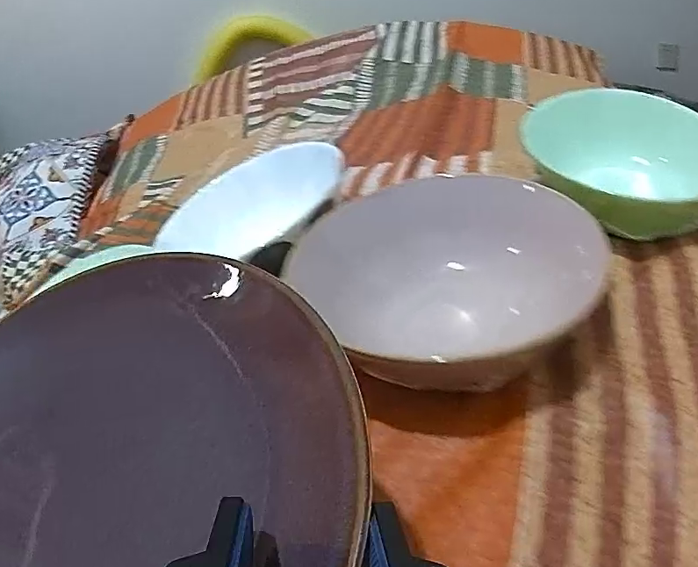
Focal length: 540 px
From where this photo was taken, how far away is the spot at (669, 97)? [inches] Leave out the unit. 49.8
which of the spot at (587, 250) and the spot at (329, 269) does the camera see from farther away spot at (329, 269)
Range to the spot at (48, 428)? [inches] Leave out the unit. 6.2
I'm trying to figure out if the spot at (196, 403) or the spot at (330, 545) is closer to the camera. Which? spot at (330, 545)
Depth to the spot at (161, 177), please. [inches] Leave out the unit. 26.4
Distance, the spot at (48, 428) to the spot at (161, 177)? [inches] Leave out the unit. 22.2
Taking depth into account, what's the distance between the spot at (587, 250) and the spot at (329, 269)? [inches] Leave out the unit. 5.2
